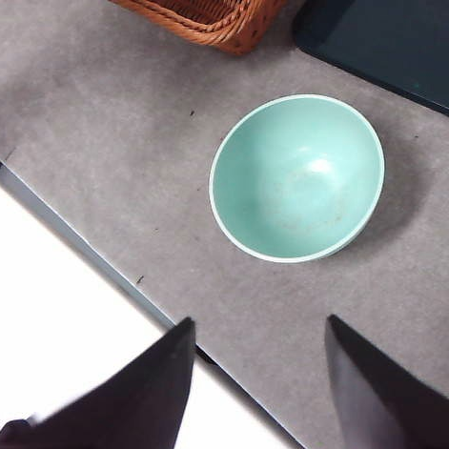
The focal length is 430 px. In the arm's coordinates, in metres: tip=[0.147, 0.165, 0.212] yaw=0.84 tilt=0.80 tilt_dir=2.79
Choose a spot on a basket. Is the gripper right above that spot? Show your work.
Basket: at (233, 26)
Spot straight below the gripper: (359, 365)
Error right in the picture ≈ -0.068 m
Error up in the picture ≈ 0.248 m
Picture right, in the arm's axes = (cos(yaw), sin(yaw)) = (cos(0.84), sin(0.84)) = (0.667, 0.745)
Picture up, in the arm's axes = (-sin(yaw), cos(yaw)) = (-0.745, 0.667)
Move = error right × picture right + error up × picture up = -0.068 × (0.667, 0.745) + 0.248 × (-0.745, 0.667) = (-0.230, 0.115) m
Goal = tip + move = (0.147, 0.165) + (-0.230, 0.115) = (-0.083, 0.280) m
Distance to move = √((-0.230)² + 0.115²) = 0.257 m
Lined up (within 0.02 m)? 0.257 ≥ 0.02, so no
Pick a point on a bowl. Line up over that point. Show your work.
Bowl: at (298, 169)
Spot straight below the gripper: (359, 365)
Error right in the picture ≈ -0.034 m
Error up in the picture ≈ 0.149 m
Picture right, in the arm's axes = (cos(yaw), sin(yaw)) = (cos(0.84), sin(0.84)) = (0.667, 0.745)
Picture up, in the arm's axes = (-sin(yaw), cos(yaw)) = (-0.745, 0.667)
Move = error right × picture right + error up × picture up = -0.034 × (0.667, 0.745) + 0.149 × (-0.745, 0.667) = (-0.134, 0.074) m
Goal = tip + move = (0.147, 0.165) + (-0.134, 0.074) = (0.013, 0.239) m
Distance to move = √((-0.134)² + 0.074²) = 0.153 m
Lined up before the move (within 0.02 m)? 0.153 ≥ 0.02, so no
